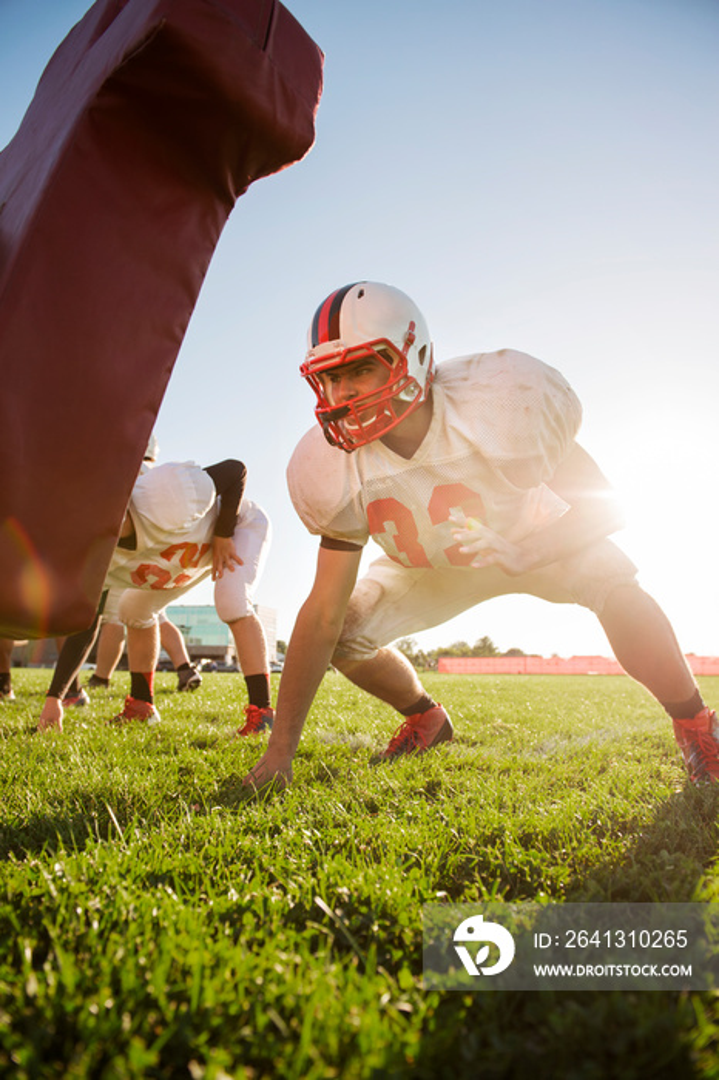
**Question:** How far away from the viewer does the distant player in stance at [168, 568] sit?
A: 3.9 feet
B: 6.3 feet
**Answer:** B: 6.3 feet

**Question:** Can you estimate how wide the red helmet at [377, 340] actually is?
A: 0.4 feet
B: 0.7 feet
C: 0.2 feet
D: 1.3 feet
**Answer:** B: 0.7 feet

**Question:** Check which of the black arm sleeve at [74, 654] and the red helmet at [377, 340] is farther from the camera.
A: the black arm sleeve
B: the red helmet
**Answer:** A: the black arm sleeve

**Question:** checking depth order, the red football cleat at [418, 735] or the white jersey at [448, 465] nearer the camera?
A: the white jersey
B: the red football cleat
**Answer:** A: the white jersey

